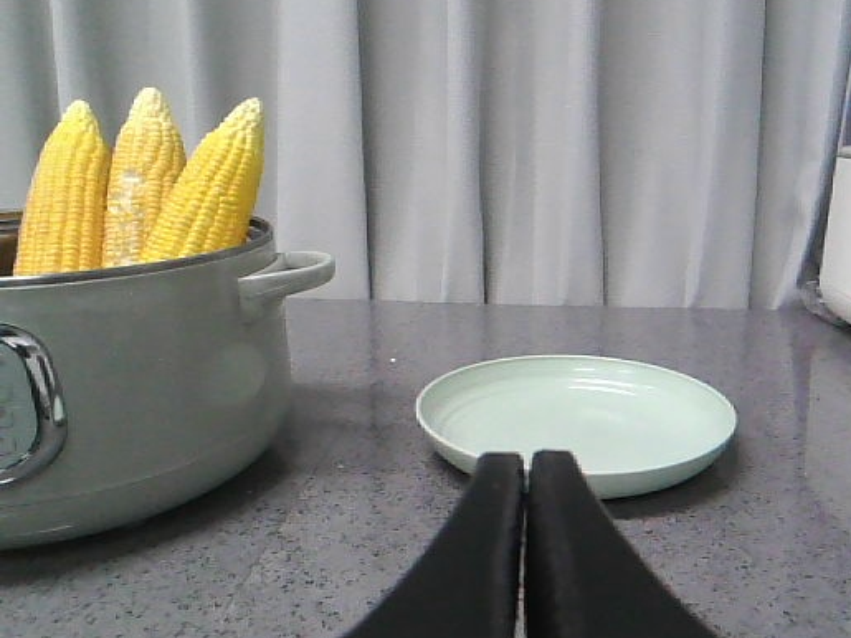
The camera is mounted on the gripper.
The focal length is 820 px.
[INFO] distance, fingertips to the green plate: 443 millimeters
